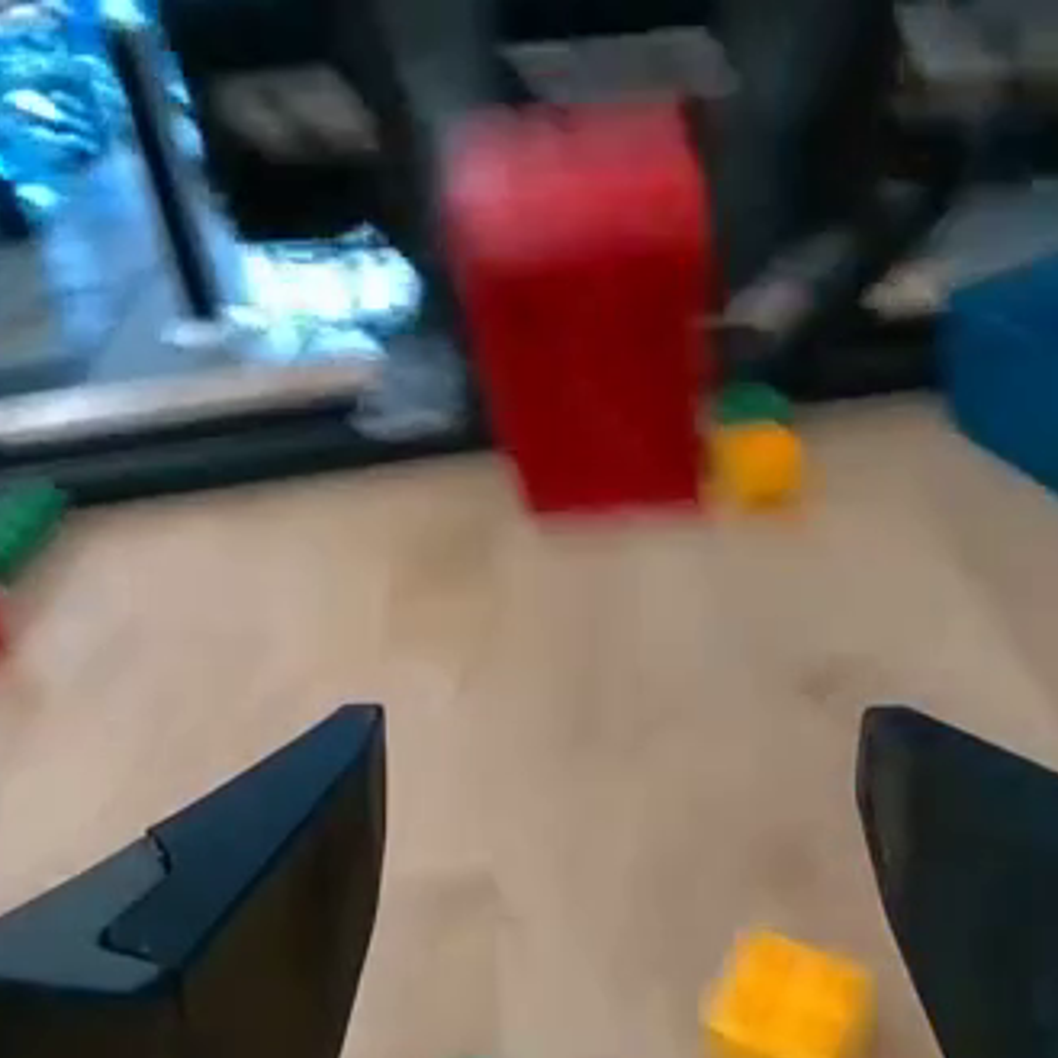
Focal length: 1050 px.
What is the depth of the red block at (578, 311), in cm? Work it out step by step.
Actual size: about 3.3 cm
Opposite edges: (469, 325), (714, 294)
Size in the image = sqrt((714 - 469)^2 + (325 - 294)^2) = 247 px
Depth = focal length * actual size / size in the image = 1050 * 3.3 / 247 = 14.0 cm
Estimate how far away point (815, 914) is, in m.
0.294
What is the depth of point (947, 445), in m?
0.501
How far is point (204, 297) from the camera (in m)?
3.346
